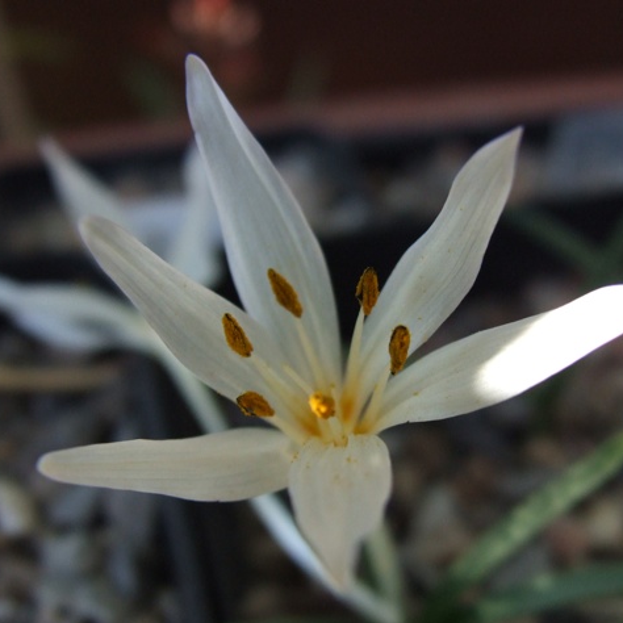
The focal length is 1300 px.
Query: How much does the flower petal at (263, 229) measure along its longest side? Use a full sentence.
Result: From one end to the other, the flower petal at (263, 229) is roughly 2.3cm.
Query: Estimate, in the real 3D scene, the distance from the white flower at (309, 346) to the flower petal at (263, 229). Use a full sentence.
Result: In the real scene, the white flower at (309, 346) and the flower petal at (263, 229) are separated by 0.8cm, point to point.
